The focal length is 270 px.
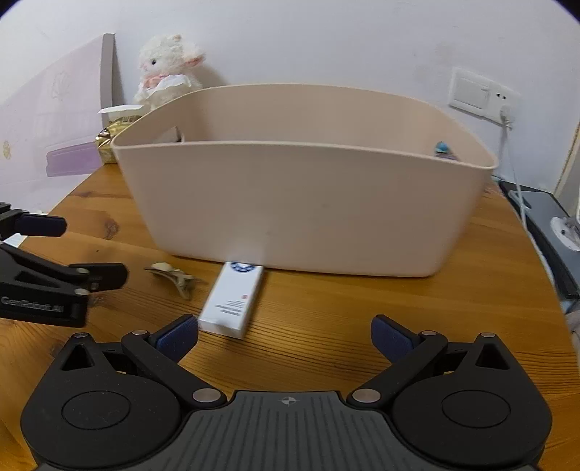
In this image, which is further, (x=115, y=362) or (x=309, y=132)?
(x=309, y=132)

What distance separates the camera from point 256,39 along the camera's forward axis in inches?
16.61

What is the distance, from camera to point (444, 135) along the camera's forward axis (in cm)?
23.3

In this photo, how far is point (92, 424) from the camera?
0.037 meters

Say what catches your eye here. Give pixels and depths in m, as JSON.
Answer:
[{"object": "hair clip", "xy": [172, 277], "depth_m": 0.210}, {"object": "beige bin", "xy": [301, 207], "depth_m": 0.166}, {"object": "carton", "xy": [232, 301], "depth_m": 0.192}]

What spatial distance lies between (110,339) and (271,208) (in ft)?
0.551

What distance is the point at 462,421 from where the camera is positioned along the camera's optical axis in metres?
0.041

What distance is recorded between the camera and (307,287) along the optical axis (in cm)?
21.9

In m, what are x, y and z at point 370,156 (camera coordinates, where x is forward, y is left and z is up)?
(0.132, -0.042, 0.052)

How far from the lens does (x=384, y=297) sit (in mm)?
212

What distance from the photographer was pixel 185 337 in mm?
113

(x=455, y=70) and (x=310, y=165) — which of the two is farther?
(x=455, y=70)

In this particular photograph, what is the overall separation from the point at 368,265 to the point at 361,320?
0.043m

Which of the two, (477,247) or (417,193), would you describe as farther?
(477,247)

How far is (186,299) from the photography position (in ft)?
0.679

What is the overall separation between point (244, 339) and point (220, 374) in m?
0.032

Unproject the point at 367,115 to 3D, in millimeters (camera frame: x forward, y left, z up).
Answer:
(293, -95, 170)

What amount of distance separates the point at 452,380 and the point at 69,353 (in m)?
0.116
